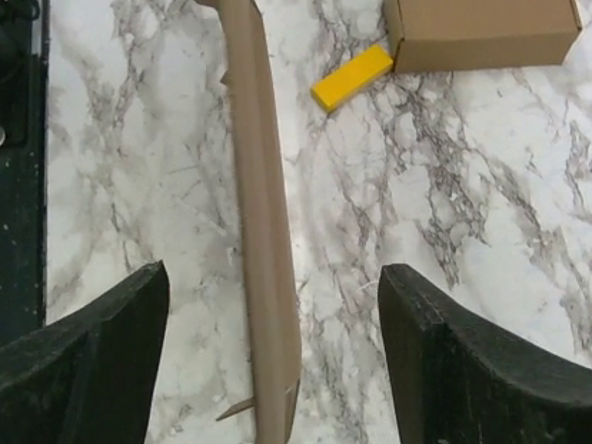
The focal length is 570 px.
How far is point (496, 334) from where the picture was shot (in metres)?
0.095

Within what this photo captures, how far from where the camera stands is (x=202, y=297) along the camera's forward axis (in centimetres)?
52.5

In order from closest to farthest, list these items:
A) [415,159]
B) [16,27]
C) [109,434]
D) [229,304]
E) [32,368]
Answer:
[32,368] → [109,434] → [229,304] → [415,159] → [16,27]

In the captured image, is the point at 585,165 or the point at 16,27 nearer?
the point at 585,165

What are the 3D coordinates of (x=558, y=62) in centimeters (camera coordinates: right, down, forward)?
(27.6, -16.8, 58.2)

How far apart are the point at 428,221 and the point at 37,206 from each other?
1.256 feet

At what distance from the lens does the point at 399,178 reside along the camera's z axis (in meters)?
0.553

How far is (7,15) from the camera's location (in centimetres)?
60.6

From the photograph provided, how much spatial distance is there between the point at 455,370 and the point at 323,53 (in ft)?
1.796

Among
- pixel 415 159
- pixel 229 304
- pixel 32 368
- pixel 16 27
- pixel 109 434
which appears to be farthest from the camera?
pixel 16 27

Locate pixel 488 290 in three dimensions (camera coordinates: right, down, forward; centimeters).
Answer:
(17.7, 6.2, 51.9)

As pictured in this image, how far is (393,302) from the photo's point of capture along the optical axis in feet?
0.453

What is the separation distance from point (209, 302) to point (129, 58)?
28.3cm

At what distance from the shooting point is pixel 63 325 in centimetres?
10.1

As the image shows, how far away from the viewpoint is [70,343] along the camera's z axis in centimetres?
9.2

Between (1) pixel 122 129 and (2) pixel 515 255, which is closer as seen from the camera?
(2) pixel 515 255

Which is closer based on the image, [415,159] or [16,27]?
[415,159]

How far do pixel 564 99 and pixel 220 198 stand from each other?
1.203 feet

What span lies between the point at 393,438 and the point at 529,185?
0.272 metres

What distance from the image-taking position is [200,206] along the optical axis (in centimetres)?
55.0

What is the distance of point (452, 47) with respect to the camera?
552 mm

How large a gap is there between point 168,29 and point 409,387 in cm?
57.3

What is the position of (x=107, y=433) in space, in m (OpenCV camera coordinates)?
(-0.034, 0.039, 0.104)
